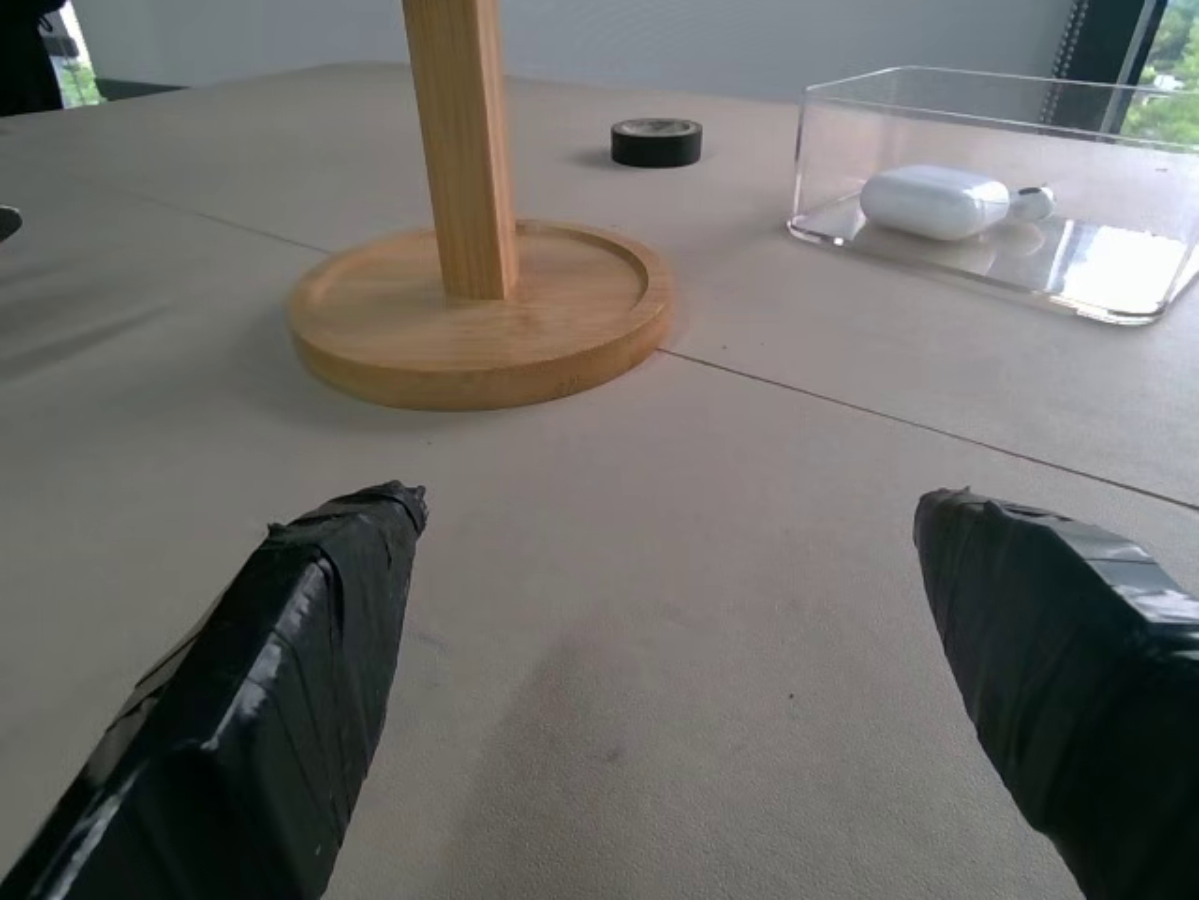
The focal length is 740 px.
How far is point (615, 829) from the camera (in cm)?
11.0
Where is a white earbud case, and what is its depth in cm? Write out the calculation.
Pixel: (933, 197)
Opposite edges: (863, 188), (1004, 216)
Apparent span = √((1004 - 863)² + (216 - 188)²) = 144 px
Physical span ≈ 6.0 cm
Depth = focal length × physical span / apparent span = 740 × 6.0 / 144 = 30.8 cm
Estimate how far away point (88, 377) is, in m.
0.229
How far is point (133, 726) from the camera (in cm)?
5.5
